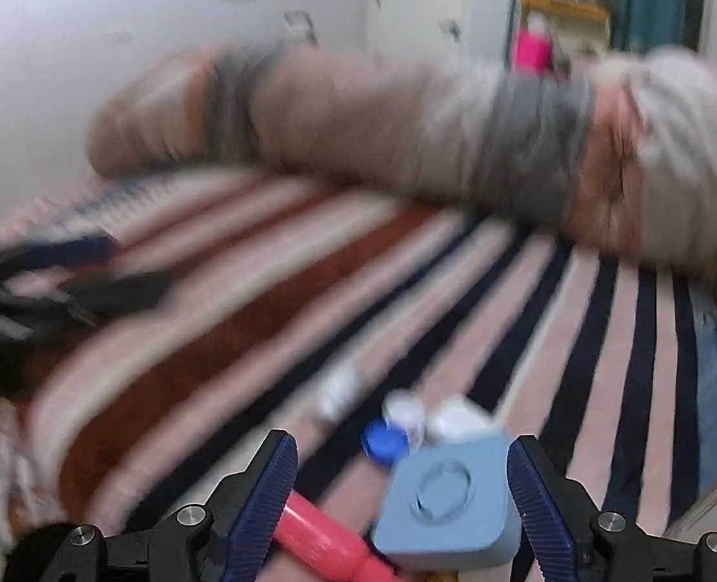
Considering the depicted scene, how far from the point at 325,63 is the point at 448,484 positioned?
67.6 cm

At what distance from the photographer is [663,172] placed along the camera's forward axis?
39.3 centimetres

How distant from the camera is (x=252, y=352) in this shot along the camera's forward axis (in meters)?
0.347

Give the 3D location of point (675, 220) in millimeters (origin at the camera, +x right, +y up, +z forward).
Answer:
(428, 114, 414)

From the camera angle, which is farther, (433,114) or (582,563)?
(433,114)

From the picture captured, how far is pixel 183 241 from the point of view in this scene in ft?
1.714

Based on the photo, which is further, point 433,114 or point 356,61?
point 356,61

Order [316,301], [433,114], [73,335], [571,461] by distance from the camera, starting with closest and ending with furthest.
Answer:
1. [73,335]
2. [571,461]
3. [316,301]
4. [433,114]

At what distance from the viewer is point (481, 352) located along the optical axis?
35.3 cm

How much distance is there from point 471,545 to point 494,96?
0.573 meters

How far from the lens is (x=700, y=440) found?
0.247 m

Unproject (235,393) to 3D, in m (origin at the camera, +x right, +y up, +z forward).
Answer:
(-0.102, -0.081, 0.308)

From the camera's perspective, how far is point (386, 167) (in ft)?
2.049

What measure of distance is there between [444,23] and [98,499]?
3.437 metres

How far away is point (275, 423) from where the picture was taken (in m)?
0.284

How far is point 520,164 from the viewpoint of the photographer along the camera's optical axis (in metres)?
0.521

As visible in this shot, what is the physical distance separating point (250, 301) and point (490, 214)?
1.338 ft

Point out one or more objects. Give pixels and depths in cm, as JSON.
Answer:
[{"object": "pink tube", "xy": [332, 548], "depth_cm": 18.4}, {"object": "light blue square box", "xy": [450, 506], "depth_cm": 18.8}, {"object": "white case", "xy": [455, 418], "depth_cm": 27.5}, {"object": "blue cap", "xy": [384, 440], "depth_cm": 25.9}]
